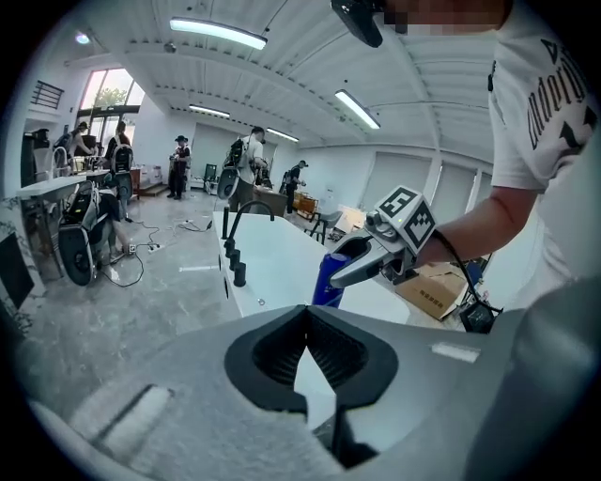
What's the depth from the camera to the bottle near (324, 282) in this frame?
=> I'd say 21.9 centimetres.
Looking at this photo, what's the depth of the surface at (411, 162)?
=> Roughly 277.1 centimetres from the viewpoint.
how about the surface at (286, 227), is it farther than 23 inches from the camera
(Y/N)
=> Y
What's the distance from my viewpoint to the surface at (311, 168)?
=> Roughly 529.4 centimetres from the viewpoint.
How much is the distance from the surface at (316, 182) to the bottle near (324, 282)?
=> approx 540.2 centimetres
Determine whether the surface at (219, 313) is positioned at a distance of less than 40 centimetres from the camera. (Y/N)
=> N
